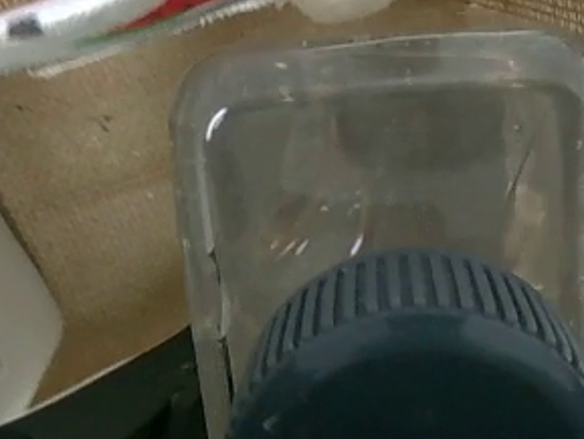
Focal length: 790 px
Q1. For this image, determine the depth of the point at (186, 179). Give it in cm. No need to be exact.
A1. ~9 centimetres

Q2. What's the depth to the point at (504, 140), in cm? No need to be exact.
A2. ~8 centimetres

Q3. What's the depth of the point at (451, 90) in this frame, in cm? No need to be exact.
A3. ~8 centimetres

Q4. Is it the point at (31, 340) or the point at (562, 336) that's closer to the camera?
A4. The point at (562, 336)

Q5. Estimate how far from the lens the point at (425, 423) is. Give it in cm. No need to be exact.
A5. ~7 centimetres

